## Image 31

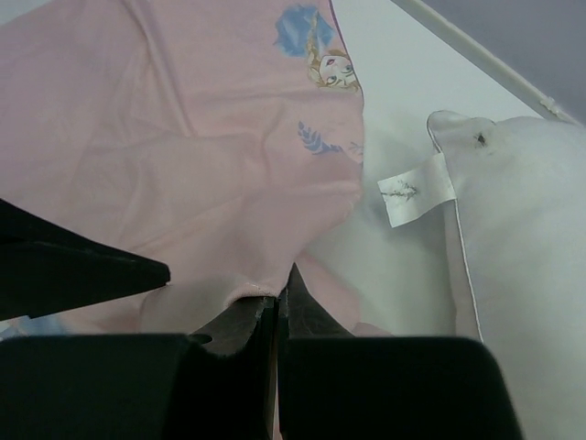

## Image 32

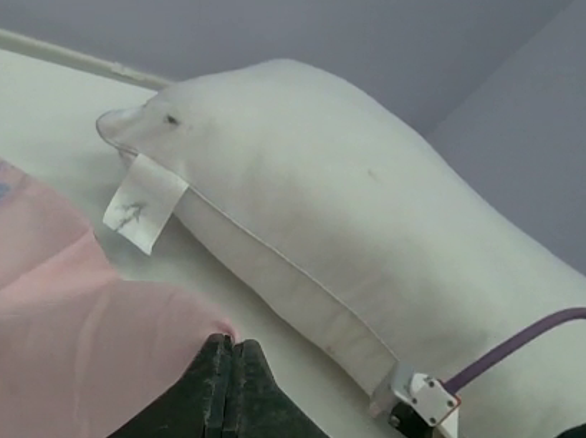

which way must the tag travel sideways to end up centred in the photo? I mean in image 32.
right
